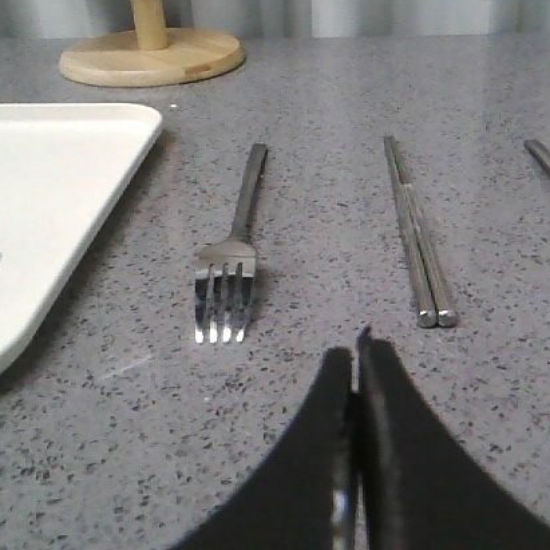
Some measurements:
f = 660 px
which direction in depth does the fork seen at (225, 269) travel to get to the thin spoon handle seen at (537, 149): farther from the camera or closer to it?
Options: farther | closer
farther
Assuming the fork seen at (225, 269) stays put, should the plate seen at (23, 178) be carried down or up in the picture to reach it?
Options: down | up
down
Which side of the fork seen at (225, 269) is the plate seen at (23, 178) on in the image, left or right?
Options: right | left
left
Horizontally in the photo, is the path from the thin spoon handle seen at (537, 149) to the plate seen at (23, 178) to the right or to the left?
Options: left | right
left
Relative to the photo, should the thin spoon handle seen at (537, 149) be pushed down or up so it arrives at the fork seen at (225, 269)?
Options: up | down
down
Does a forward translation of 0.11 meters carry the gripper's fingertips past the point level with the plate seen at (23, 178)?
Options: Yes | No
No
